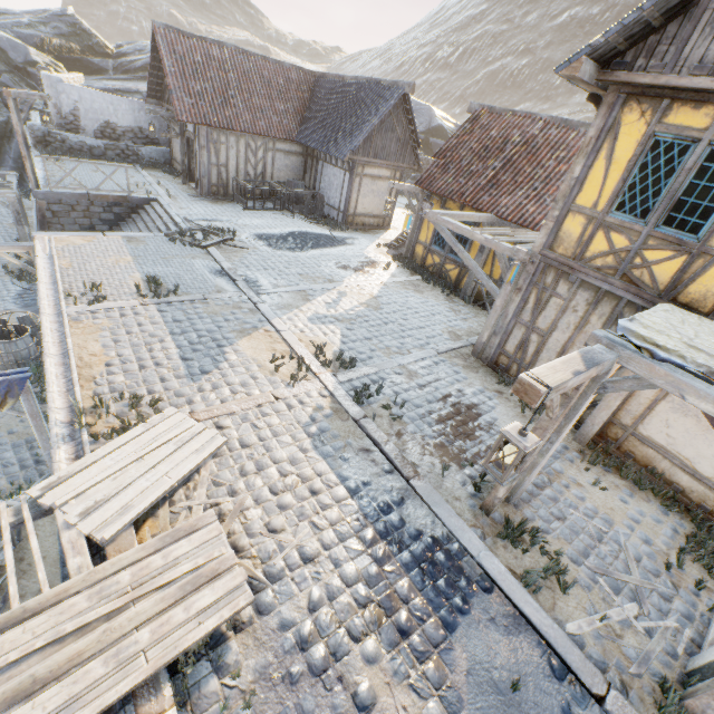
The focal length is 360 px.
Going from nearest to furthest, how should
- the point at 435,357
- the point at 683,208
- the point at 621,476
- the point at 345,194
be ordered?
the point at 683,208 < the point at 621,476 < the point at 435,357 < the point at 345,194

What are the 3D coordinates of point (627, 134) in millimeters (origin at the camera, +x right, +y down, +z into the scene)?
(4645, -3821, 6129)

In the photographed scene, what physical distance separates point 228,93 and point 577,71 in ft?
51.3

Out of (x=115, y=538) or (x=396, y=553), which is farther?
(x=396, y=553)

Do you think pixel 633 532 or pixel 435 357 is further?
pixel 435 357

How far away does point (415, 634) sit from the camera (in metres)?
4.00

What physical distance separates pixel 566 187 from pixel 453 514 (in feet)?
21.4

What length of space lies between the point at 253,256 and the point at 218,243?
128 cm

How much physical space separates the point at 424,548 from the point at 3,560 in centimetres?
673

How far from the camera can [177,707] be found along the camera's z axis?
123 inches

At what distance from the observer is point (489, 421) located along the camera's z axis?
7.40 metres

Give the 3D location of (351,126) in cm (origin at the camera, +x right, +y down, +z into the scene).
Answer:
(-22, -1011, 1567)

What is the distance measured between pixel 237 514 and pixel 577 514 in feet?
17.5

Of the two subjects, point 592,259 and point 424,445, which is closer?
point 424,445

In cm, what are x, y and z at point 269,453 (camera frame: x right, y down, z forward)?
(-138, 152, 561)

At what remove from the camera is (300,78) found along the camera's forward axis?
61.1 feet

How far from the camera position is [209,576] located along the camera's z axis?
3.80 metres

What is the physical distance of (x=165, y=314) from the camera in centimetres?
819

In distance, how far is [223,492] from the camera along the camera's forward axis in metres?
4.91

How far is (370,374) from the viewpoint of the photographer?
7.91m

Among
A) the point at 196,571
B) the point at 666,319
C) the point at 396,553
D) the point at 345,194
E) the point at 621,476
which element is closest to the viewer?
the point at 196,571

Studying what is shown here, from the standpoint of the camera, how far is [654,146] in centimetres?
589

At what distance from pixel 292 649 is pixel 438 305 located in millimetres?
10131
